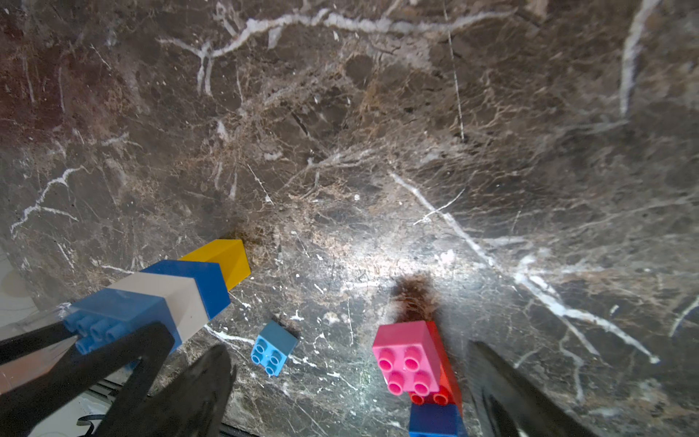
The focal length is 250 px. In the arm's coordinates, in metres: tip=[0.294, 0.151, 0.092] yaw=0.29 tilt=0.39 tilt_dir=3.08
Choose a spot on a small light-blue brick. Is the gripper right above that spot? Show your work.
Small light-blue brick: pixel (273, 348)
Spot straight below the gripper: (393, 256)
Error right in the image: about -0.096 m
Error up in the image: about -0.094 m
Image right, in the arm's axes = (cos(yaw), sin(yaw)) = (cos(0.29), sin(0.29)) = (0.958, 0.286)
Image up, in the arm's axes = (-sin(yaw), cos(yaw)) = (-0.286, 0.958)
Move = error right * image right + error up * image up = -0.096 * (0.958, 0.286) + (-0.094) * (-0.286, 0.958) = (-0.065, -0.118) m
New position = tip + move = (0.294, 0.151) + (-0.065, -0.118) = (0.229, 0.033) m
Distance to move = sqrt((-0.065)^2 + (-0.118)^2) = 0.135 m
Lined up (within 0.02 m)? 0.135 >= 0.02, so no
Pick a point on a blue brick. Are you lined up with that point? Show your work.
Blue brick: pixel (435, 420)
Spot straight below the gripper: (393, 256)
Error right in the image: about 0.040 m
Error up in the image: about -0.090 m
Image right, in the arm's axes = (cos(yaw), sin(yaw)) = (cos(0.29), sin(0.29)) = (0.958, 0.286)
Image up, in the arm's axes = (-sin(yaw), cos(yaw)) = (-0.286, 0.958)
Move = error right * image right + error up * image up = 0.040 * (0.958, 0.286) + (-0.090) * (-0.286, 0.958) = (0.064, -0.075) m
New position = tip + move = (0.294, 0.151) + (0.064, -0.075) = (0.358, 0.076) m
Distance to move = sqrt(0.064^2 + (-0.075)^2) = 0.099 m
Lined up (within 0.02 m)? 0.099 >= 0.02, so no
